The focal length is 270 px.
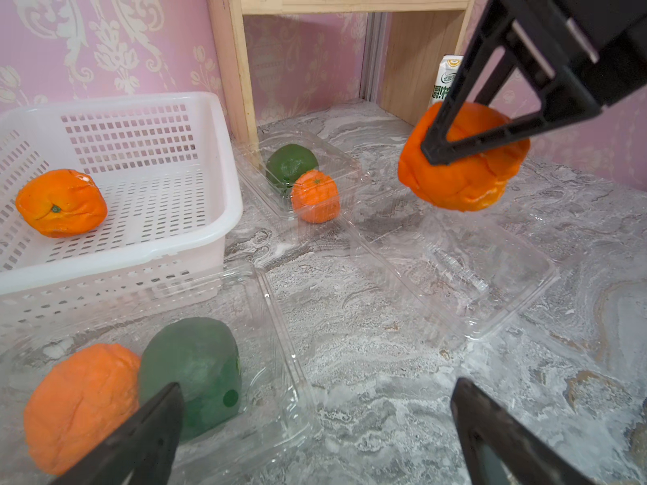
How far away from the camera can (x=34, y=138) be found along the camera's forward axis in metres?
0.362

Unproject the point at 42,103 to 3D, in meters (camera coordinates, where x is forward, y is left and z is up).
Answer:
(0.384, 0.408, 0.189)

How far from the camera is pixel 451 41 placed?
483 mm

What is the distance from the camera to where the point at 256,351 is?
238 mm

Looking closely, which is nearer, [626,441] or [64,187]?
[626,441]

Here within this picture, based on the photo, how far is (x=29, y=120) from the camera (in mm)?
357

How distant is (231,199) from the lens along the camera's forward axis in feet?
0.704

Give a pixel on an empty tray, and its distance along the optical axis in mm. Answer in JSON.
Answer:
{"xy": [480, 269], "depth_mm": 313}

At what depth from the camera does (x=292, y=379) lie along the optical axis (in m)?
0.222

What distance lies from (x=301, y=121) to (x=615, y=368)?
62.0cm

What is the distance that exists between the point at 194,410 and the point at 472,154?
20.8 cm

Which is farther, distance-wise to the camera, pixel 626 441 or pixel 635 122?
pixel 635 122

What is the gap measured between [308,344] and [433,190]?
0.520 feet

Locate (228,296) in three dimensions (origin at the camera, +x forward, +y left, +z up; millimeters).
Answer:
(278, 98, -51)

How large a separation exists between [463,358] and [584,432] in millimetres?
84

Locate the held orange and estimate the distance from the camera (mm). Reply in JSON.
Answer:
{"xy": [464, 180], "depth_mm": 170}

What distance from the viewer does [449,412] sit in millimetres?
208

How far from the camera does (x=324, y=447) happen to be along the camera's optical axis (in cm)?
19.1

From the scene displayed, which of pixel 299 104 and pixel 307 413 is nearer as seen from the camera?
pixel 307 413
